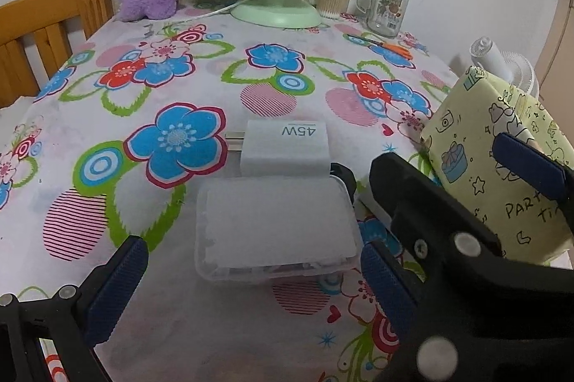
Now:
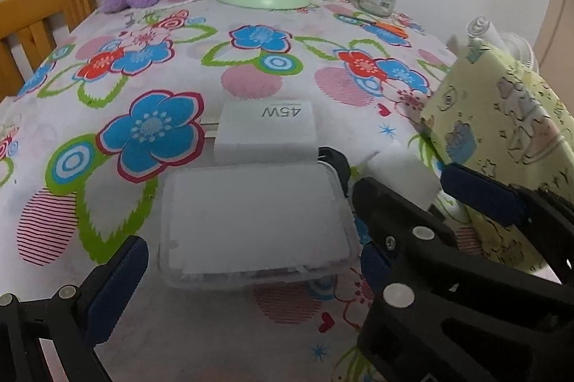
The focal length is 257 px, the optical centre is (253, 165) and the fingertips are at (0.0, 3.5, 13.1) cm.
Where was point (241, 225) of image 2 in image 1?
[266, 227]
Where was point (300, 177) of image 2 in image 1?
[315, 189]
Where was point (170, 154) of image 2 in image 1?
[196, 164]
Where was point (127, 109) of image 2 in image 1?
[152, 119]
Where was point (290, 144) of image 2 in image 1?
[307, 160]
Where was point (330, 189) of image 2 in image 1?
[340, 200]
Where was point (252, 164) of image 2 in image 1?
[274, 175]
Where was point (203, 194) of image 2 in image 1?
[233, 199]
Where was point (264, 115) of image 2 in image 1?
[283, 134]
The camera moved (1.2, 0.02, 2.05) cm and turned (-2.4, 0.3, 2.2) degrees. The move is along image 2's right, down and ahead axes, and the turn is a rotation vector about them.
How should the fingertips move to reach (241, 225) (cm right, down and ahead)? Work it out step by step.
In image 1: (266, 227)
Lens distortion: small
Without the rotation = (266, 227) rotated by (2.4, -0.3, -2.2) degrees = (267, 215)
Shift in x = 267 − 241 = 26 px
Pixels from centre = 267 − 253 = 14 px
Depth = (focal length × move right − pixels from centre × move ahead) / shift = (257 × 1.2 − 14 × 2.05) / 26 = (308.4 − 28.7) / 26 = 279.7 / 26 = 10.8 cm
Right of the camera = (x − centre x) × depth / focal length = (241 − 253) × 10.8 / 257 = -0.5 cm
Down from the camera = (y − centre y) × depth / focal length = (225 − 165) × 10.8 / 257 = 2.5 cm
Offset = (right, down, depth) − fingertips = (-0.5, 2.5, 10.8) − (0.0, 3.5, 13.1) = (-0.5, -1.0, -2.3) cm
Would the fingertips close on that exact spot? maybe
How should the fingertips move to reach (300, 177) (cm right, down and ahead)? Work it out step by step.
In image 1: (315, 189)
Lens distortion: too large to triangulate
Depth by eye ≈ 11.9 cm
Right of the camera = (x − centre x) × depth / focal length = (300 − 253) × 11.9 / 257 = 2.2 cm
Down from the camera = (y − centre y) × depth / focal length = (177 − 165) × 11.9 / 257 = 0.6 cm
Offset = (right, down, depth) − fingertips = (2.2, 0.6, 11.9) − (0.0, 3.5, 13.1) = (2.2, -2.9, -1.2) cm
Would the fingertips close on that exact spot? no
